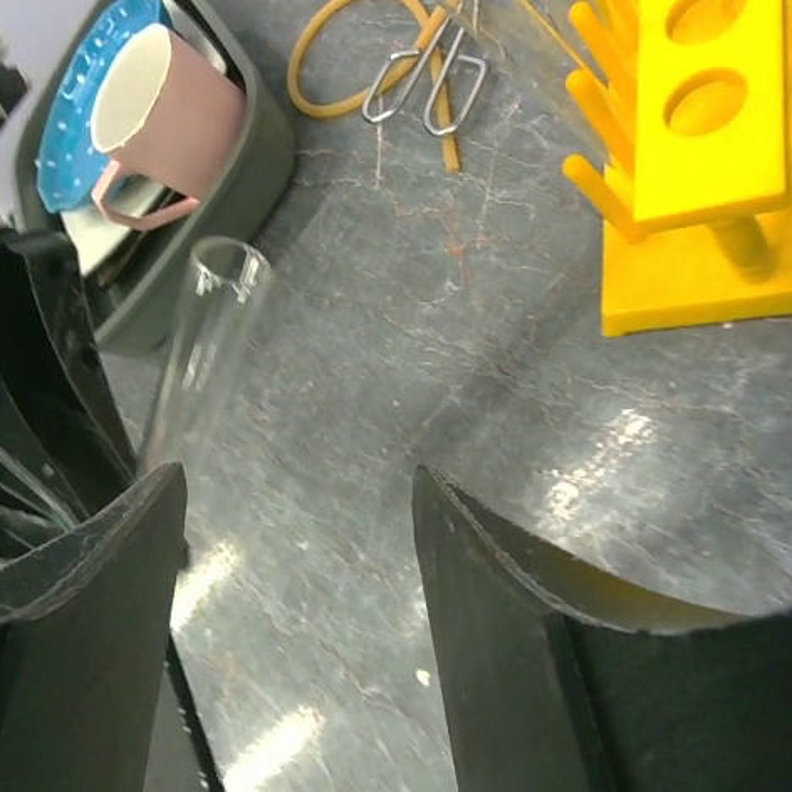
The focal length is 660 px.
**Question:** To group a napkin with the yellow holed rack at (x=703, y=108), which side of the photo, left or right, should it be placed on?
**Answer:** Right.

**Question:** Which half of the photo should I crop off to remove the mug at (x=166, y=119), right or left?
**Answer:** Left.

